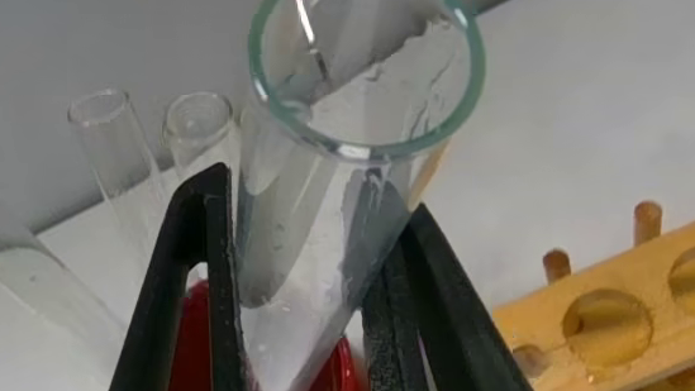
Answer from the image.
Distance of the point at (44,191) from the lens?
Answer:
I'd estimate 42.1 centimeters.
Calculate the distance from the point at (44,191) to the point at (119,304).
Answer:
Approximately 7.5 centimeters.
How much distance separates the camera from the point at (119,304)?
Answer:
Its depth is about 40.6 centimeters.
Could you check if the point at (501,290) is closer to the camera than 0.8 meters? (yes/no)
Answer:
yes
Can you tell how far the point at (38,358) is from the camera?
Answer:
Its depth is about 39.6 centimeters.
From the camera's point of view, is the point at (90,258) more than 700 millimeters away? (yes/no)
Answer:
no
